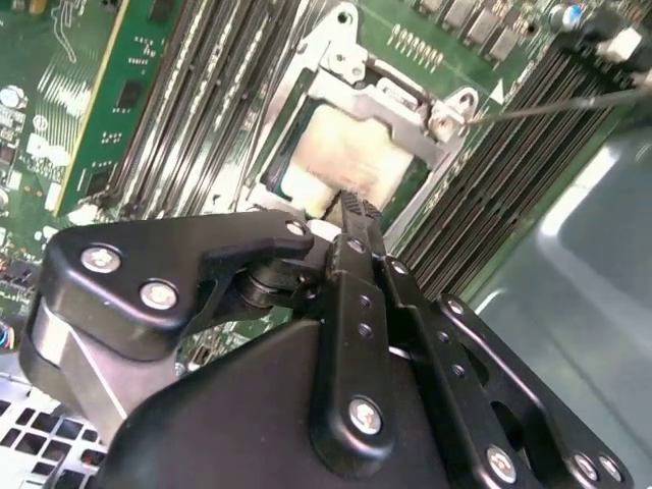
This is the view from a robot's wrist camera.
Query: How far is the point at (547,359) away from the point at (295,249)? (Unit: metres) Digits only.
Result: 0.110
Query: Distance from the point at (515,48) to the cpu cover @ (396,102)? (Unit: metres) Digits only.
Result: 0.049
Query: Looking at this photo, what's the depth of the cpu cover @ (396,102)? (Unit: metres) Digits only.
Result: 0.151
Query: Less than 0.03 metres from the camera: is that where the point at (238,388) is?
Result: no
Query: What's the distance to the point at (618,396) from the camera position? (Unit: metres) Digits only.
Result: 0.124
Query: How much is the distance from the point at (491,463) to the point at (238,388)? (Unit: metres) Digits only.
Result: 0.042
